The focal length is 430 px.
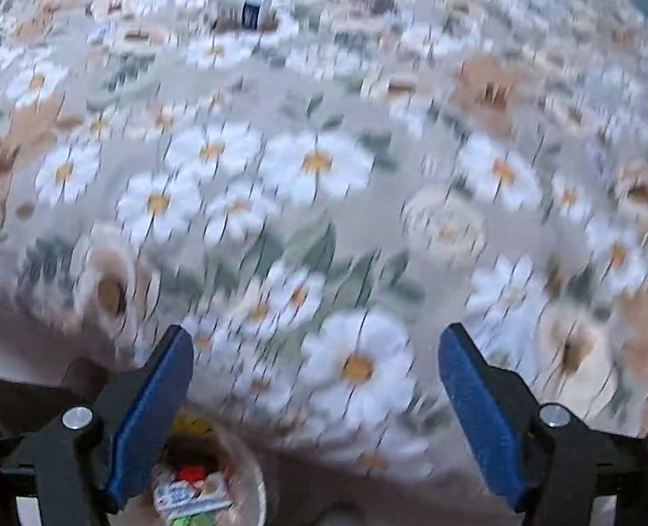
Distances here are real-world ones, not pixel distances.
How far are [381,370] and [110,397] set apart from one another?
19.6 cm

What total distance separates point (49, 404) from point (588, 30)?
3.663 ft

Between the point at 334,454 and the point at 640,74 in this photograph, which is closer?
the point at 334,454

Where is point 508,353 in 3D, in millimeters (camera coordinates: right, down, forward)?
(118, 59, 250)

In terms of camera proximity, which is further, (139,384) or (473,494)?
(473,494)

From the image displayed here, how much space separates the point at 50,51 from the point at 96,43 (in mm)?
66

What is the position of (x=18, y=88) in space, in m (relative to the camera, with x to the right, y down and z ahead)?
(-0.339, -0.186, 0.350)

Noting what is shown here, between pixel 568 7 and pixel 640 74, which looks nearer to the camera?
pixel 640 74

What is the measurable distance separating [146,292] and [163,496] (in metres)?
0.502

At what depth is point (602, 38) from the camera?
589 millimetres

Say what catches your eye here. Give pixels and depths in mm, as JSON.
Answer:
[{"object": "white-and-blue box", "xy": [246, 10], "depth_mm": 411}]

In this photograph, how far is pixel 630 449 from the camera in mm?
66

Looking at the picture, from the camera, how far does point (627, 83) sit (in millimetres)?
491

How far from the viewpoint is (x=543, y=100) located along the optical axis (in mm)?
409

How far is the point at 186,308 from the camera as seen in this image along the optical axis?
27.2cm

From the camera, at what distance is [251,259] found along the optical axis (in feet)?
0.895

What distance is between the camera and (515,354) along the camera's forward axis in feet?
0.820

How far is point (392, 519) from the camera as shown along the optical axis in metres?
0.638
